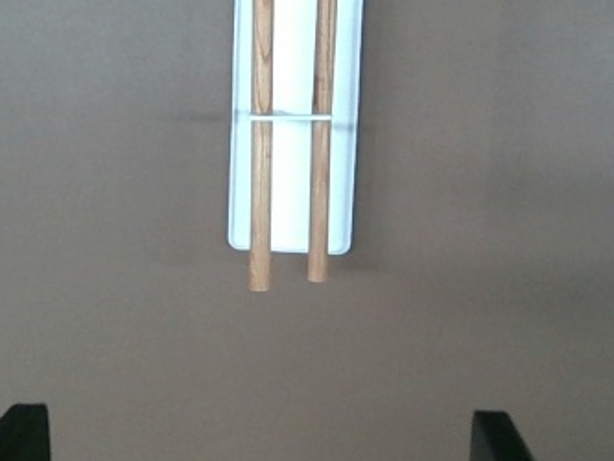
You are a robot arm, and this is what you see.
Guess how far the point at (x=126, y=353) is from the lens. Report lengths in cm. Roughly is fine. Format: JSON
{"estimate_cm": 65}
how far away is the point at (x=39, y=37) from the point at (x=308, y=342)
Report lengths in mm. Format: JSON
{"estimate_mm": 352}
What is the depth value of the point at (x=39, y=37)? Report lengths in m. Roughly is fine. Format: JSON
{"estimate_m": 0.60}
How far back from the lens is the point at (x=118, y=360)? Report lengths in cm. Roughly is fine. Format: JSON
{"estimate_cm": 65}
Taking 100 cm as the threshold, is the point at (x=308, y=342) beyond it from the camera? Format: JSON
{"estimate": false}
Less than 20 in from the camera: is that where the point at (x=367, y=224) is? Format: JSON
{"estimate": false}
